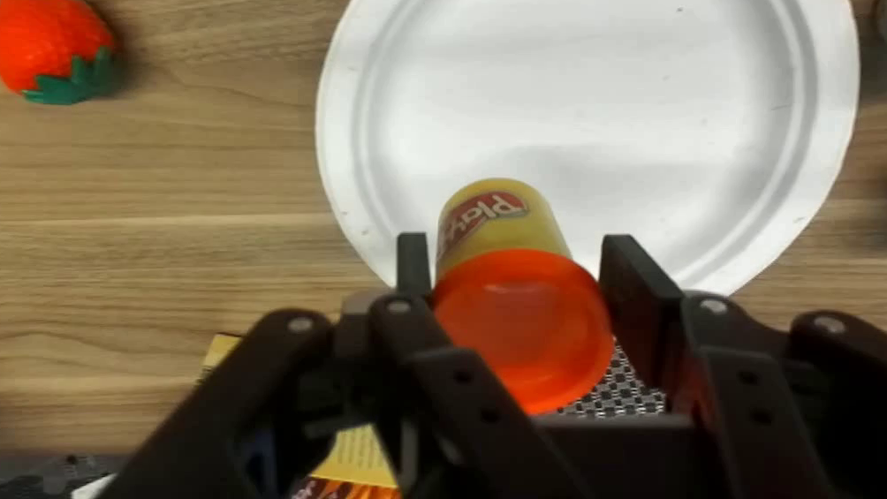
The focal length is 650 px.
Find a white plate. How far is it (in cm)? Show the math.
Location: (595, 45)
Endpoints: (325, 67), (858, 82)
Span in the image = sqrt((858 - 325)**2 + (82 - 67)**2) = 533 px
Physical span ~ 20.8 cm
Distance = focal length * physical span / span in the image = 650 * 20.8 / 533 = 25.4 cm
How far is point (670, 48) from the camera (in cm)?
26.7
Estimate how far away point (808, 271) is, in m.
0.32
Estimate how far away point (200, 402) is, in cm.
9.7
